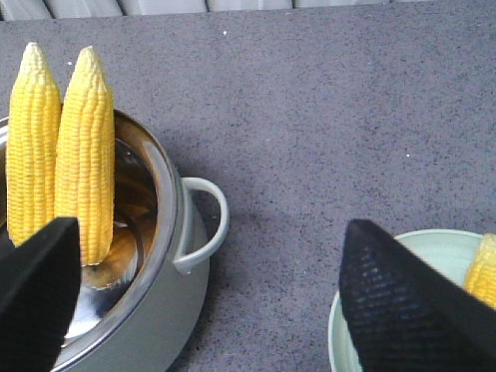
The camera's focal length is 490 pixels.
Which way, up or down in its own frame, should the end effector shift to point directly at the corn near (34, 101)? down
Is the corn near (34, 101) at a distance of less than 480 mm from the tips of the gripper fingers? yes
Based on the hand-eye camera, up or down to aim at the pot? down
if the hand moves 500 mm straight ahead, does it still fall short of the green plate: no
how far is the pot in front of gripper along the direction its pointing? approximately 163 mm
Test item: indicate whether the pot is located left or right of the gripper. left
